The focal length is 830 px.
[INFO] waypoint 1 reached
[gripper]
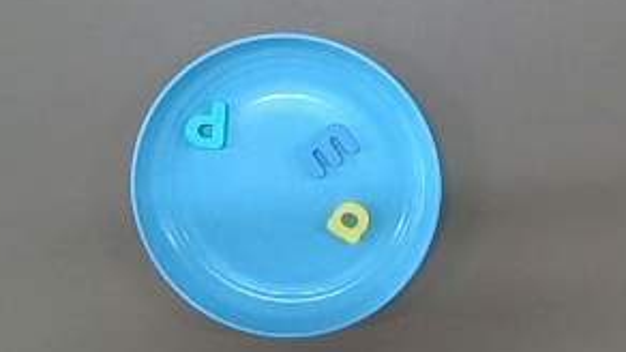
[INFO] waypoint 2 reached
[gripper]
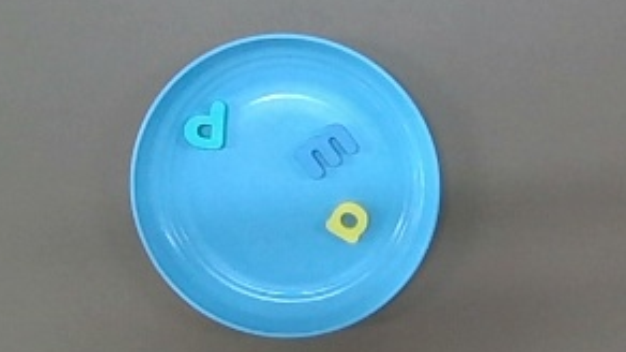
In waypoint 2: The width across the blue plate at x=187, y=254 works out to 19.8 cm.
